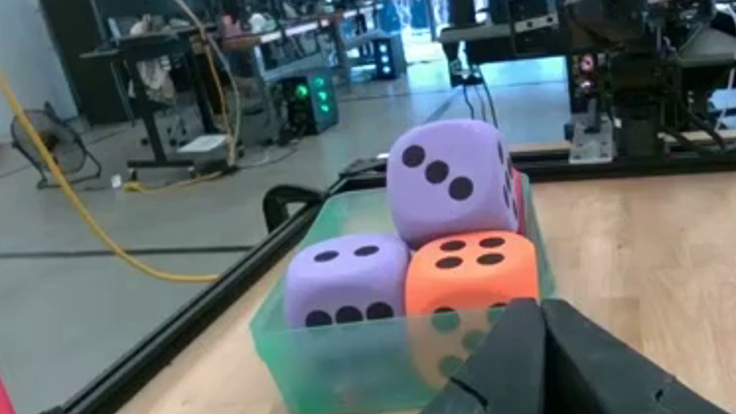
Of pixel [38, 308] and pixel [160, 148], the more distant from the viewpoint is pixel [160, 148].
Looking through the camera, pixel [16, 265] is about 11 ft away.
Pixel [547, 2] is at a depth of 4 ft.
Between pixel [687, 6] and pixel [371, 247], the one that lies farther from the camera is pixel [687, 6].
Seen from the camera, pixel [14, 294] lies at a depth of 10 ft.
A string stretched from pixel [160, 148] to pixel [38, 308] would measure 6 ft.
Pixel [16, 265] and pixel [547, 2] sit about 10 ft from each other.
